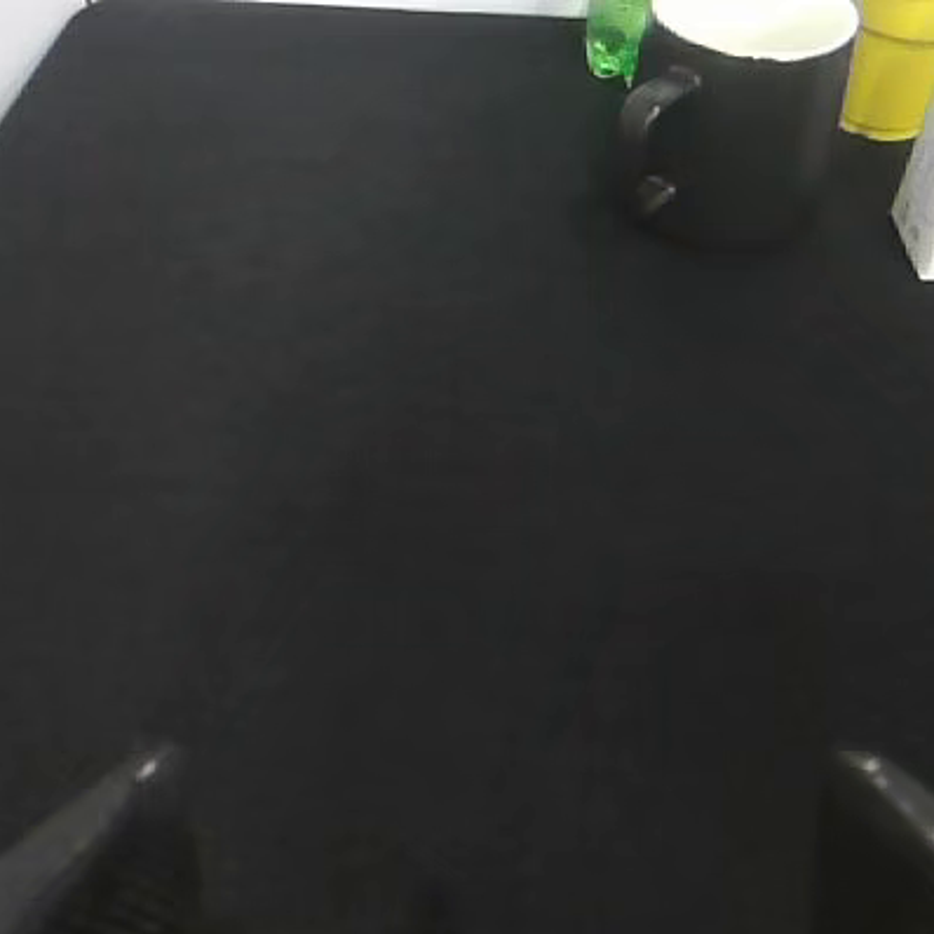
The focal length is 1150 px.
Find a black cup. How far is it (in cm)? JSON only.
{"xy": [733, 111], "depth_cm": 43.4}
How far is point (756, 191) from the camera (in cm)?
45.8
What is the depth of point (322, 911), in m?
0.292
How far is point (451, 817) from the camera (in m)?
0.310
